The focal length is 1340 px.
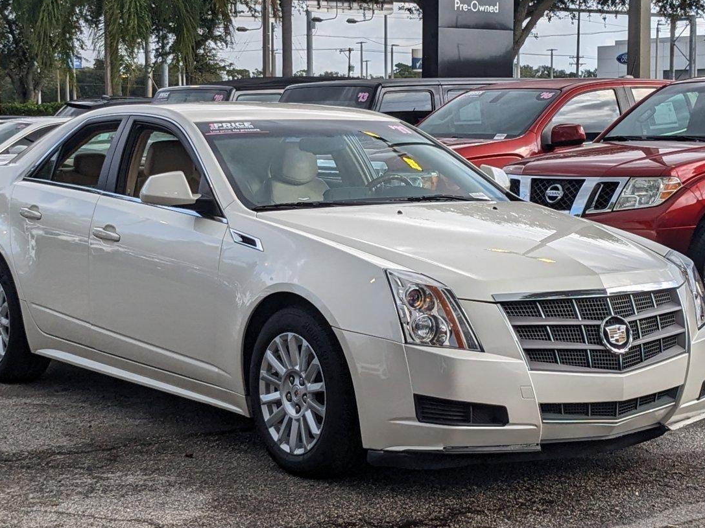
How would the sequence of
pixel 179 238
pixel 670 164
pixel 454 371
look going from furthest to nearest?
1. pixel 670 164
2. pixel 179 238
3. pixel 454 371

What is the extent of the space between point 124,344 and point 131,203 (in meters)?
0.70

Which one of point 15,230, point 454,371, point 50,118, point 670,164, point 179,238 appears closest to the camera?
point 454,371

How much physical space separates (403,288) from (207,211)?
4.37ft

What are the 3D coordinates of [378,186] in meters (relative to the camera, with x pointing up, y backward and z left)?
(0.38, -6.51, -0.13)

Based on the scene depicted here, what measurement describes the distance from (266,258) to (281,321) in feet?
1.01

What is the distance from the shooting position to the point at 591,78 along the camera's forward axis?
13.0 meters

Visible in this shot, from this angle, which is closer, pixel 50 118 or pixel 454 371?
pixel 454 371

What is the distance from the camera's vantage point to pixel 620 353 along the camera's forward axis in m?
5.26

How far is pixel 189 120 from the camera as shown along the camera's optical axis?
6613 millimetres

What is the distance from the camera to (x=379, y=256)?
5.32 metres

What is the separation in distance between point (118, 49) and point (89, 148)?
25.8 meters

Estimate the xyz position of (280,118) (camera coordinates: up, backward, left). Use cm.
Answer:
(74, -676, 36)

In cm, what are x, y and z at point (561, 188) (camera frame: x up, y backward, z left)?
(54, -948, -149)

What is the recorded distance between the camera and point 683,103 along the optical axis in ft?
35.0

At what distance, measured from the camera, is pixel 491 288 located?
5.12 meters

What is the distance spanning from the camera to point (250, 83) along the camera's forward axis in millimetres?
20376

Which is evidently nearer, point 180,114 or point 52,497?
point 52,497

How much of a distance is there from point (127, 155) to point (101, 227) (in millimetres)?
439

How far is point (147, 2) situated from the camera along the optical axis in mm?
32246

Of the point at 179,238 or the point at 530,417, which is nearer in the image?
the point at 530,417

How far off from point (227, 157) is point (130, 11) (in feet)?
85.5

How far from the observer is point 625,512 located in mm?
5127
